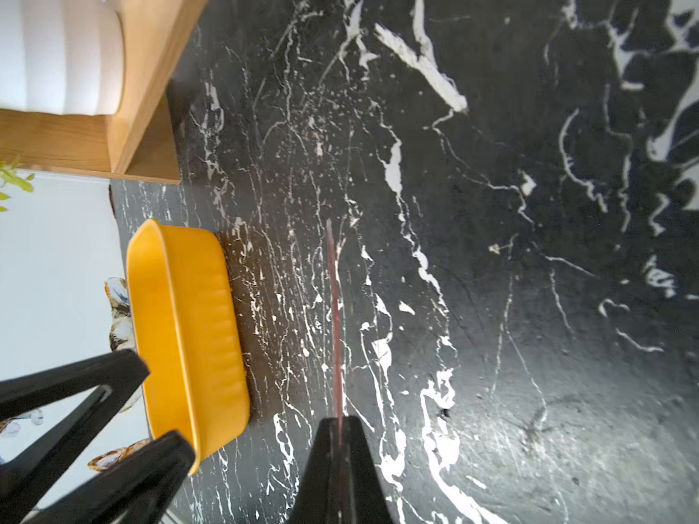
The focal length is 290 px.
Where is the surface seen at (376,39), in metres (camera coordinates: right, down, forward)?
(0.016, -0.127, 0.182)

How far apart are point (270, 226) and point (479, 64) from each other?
0.637ft

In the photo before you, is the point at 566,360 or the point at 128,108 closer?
the point at 566,360

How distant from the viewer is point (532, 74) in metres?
0.13

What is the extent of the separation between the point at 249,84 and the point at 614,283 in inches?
11.92

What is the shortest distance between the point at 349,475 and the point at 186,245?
0.29 metres

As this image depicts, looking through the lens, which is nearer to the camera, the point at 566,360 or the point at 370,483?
the point at 370,483

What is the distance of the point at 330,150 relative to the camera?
214 millimetres

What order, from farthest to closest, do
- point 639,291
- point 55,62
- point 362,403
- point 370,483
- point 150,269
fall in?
point 150,269
point 55,62
point 362,403
point 639,291
point 370,483

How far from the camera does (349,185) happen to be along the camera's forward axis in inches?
8.06

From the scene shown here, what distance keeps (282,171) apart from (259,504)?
338 mm

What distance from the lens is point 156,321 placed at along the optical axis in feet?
1.31

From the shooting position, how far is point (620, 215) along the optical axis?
0.384 feet

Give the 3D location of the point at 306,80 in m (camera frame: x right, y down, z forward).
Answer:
(-0.034, -0.130, 0.226)

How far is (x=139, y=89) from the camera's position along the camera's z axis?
0.859ft

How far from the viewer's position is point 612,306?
0.394 feet

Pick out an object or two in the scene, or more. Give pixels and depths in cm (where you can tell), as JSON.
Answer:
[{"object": "transparent triangular ruler", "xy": [334, 313]}, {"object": "yellow storage box", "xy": [187, 326], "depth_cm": 27.6}]

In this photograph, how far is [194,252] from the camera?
30.3cm
